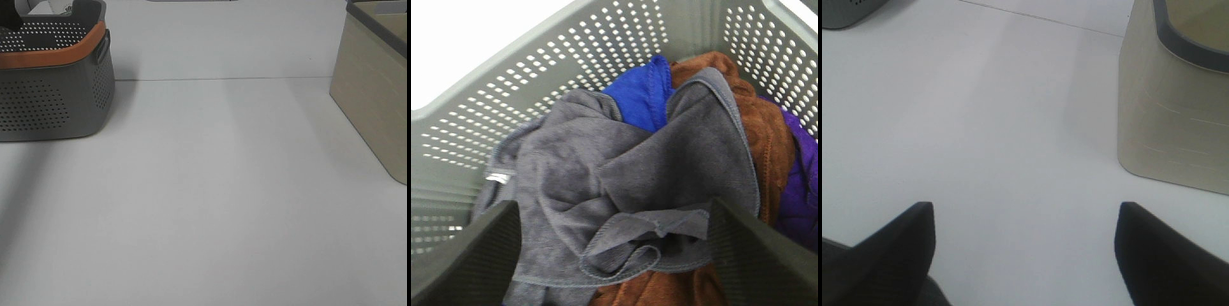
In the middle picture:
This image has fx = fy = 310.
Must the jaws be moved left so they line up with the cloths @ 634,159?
No.

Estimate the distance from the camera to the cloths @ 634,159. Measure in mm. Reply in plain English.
Its depth is about 245 millimeters.

